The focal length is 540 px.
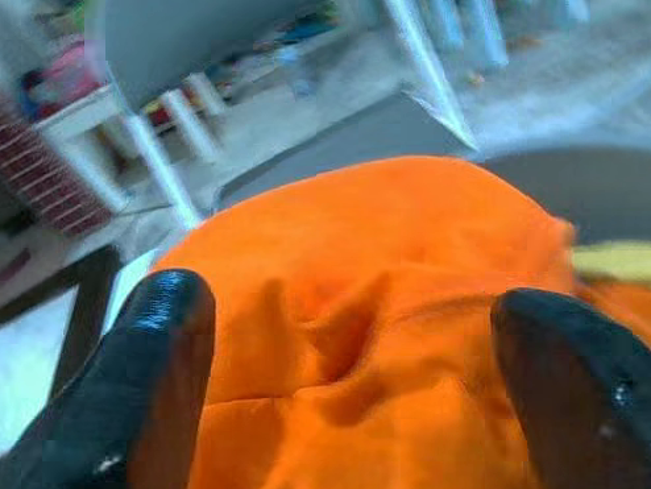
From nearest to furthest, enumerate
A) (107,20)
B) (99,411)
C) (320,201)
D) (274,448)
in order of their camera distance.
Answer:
(99,411) < (274,448) < (320,201) < (107,20)

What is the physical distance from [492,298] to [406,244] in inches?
2.28

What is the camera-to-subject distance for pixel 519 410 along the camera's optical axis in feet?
0.31

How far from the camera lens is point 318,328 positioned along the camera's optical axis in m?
0.14

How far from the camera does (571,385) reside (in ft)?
0.24

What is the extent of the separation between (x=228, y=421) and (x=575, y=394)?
0.09m

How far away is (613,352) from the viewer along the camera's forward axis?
2.85 inches

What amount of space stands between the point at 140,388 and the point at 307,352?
0.08 metres

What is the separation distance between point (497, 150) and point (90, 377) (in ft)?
1.19

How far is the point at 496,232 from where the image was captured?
18.9cm

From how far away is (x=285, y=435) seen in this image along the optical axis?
13.0 centimetres

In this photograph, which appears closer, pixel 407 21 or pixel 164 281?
pixel 164 281

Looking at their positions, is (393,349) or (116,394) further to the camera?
(393,349)

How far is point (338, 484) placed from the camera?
113mm

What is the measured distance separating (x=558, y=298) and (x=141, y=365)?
68mm

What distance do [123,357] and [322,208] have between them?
132 millimetres

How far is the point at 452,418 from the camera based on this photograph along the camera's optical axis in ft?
0.35

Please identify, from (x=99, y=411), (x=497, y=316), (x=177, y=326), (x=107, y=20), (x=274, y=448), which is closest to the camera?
(x=99, y=411)

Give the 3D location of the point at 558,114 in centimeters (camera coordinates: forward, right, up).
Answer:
(119.1, 51.1, 28.6)

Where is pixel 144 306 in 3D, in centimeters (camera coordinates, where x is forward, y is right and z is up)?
(8.6, -2.9, -1.0)

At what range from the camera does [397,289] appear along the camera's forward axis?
13.5cm

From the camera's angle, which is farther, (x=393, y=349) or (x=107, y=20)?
(x=107, y=20)

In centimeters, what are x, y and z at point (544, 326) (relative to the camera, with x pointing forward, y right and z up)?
(8.4, 3.5, -1.3)
